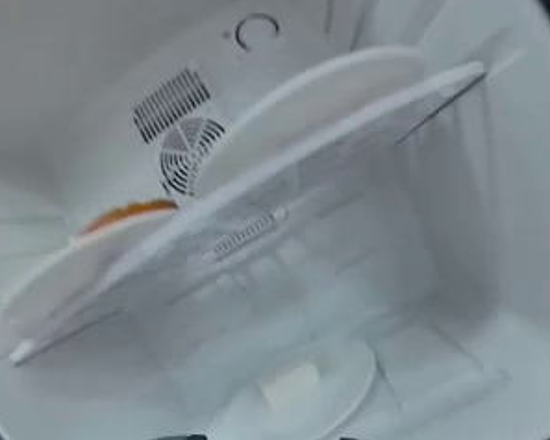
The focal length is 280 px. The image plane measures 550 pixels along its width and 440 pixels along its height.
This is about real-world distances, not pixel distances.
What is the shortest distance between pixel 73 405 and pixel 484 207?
13.77 inches

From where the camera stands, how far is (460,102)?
0.491 feet

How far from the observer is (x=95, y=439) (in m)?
0.16

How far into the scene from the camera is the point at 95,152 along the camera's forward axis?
0.31 m

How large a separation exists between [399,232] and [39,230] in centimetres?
37.8

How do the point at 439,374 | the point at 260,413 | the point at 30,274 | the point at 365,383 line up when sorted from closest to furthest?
the point at 30,274 < the point at 439,374 < the point at 365,383 < the point at 260,413

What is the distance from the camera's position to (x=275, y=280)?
0.29 meters

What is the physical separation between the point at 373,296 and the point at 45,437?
326 mm

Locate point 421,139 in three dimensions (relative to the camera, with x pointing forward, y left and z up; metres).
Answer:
(0.212, -0.112, 0.067)

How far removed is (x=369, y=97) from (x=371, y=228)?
182mm

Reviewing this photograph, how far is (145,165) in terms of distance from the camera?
0.31m

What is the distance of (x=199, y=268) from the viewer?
303 mm

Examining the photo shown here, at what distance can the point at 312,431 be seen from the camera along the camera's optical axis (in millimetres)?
164

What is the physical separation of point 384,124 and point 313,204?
14.9cm

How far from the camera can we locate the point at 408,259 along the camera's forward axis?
277mm

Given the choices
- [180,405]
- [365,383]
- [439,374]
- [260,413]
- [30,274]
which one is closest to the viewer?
[30,274]

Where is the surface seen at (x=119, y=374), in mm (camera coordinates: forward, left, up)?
(232, 162, -148)

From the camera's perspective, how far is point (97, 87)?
0.951ft

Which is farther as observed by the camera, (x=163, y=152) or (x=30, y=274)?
(x=163, y=152)

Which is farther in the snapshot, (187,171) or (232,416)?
(187,171)

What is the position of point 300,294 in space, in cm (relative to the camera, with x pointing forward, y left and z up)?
(29.1, -2.8, -7.9)

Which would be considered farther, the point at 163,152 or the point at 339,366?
the point at 163,152

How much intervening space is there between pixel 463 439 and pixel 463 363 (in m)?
0.06
